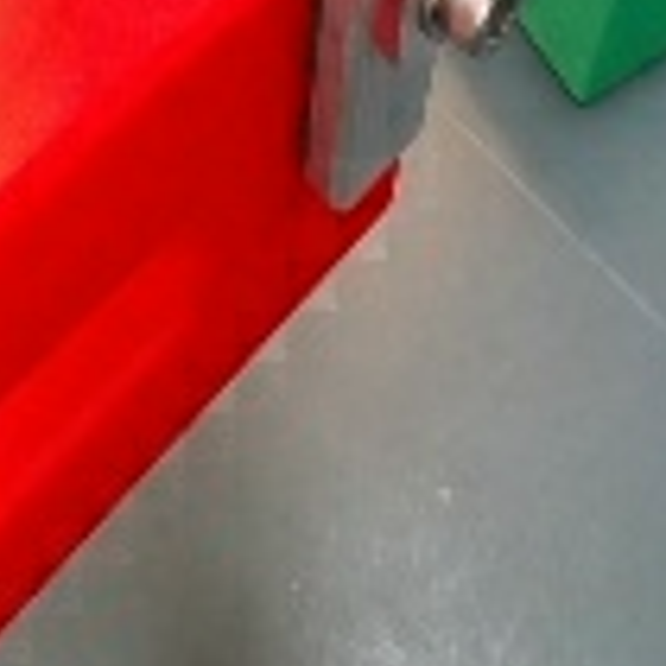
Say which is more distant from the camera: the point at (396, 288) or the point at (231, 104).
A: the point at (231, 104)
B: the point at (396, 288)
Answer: B
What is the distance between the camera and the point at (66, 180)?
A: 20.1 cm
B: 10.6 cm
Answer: B
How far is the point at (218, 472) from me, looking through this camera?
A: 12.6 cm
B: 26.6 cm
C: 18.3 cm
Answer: B
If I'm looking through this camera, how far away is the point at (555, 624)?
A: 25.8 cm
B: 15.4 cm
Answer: A
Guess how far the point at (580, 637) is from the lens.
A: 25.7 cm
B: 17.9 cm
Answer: A
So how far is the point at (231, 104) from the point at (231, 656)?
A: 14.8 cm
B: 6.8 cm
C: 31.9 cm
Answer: A
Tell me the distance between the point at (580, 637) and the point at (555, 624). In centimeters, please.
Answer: 0.6 cm
